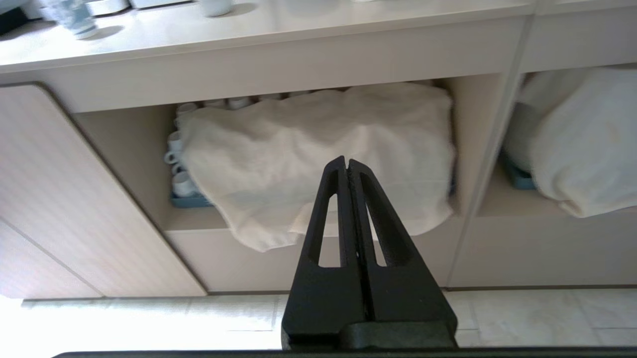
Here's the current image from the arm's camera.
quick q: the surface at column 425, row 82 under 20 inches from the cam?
no

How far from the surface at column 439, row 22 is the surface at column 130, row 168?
29.2 inches

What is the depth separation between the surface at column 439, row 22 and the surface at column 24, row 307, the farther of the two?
31.0 inches

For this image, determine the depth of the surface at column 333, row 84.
22.4 inches

